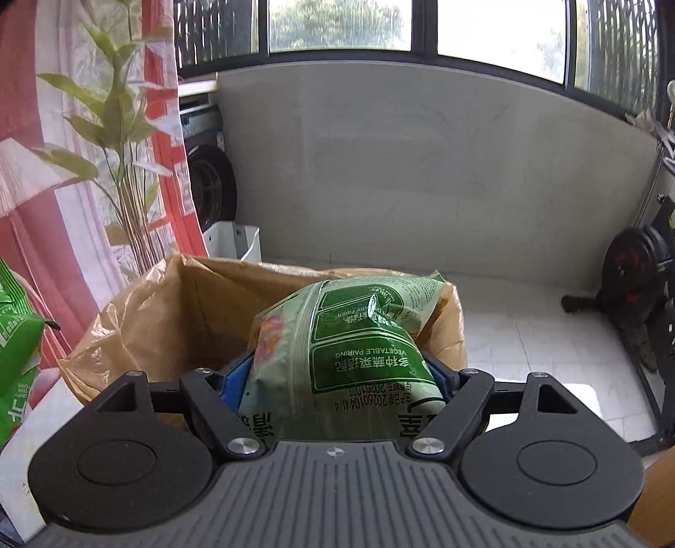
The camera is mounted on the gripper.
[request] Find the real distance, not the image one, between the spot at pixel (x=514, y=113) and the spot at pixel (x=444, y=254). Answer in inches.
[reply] approx. 30.5 in
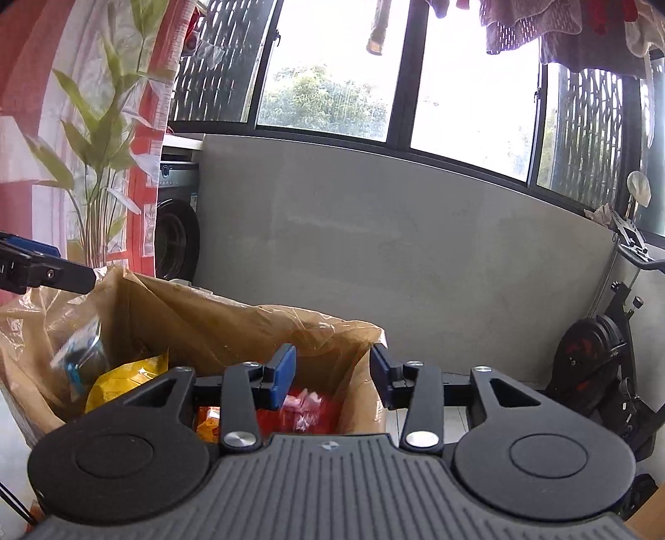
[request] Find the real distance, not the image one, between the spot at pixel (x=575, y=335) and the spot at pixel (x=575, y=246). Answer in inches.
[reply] approx. 17.9 in
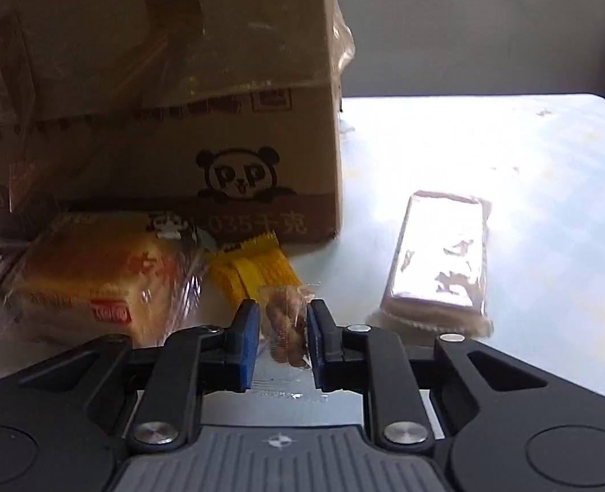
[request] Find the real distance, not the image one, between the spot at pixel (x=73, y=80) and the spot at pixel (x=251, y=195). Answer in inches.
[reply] approx. 4.8 in
